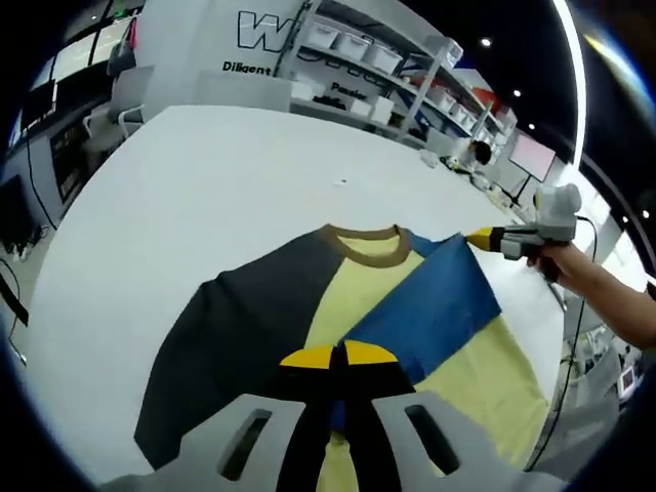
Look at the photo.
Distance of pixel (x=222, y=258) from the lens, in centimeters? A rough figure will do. Around 19 cm.
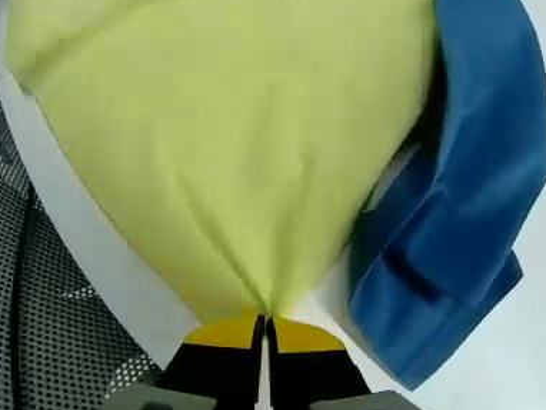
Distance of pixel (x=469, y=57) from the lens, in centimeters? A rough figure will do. Around 13 cm.
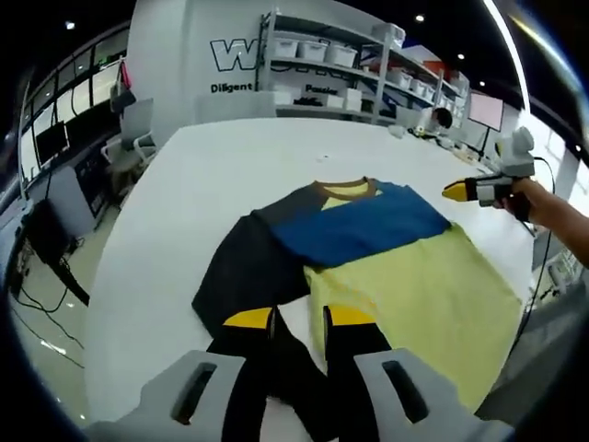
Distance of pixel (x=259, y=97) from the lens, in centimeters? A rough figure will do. Around 92 cm.
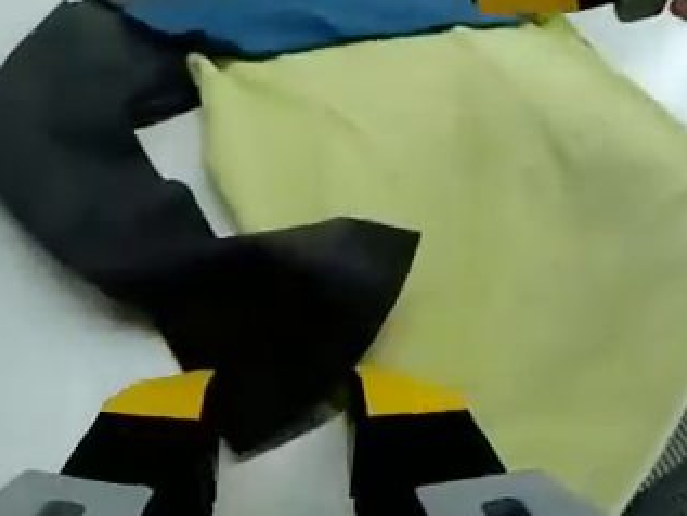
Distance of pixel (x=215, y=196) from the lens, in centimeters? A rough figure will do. Around 17 cm.
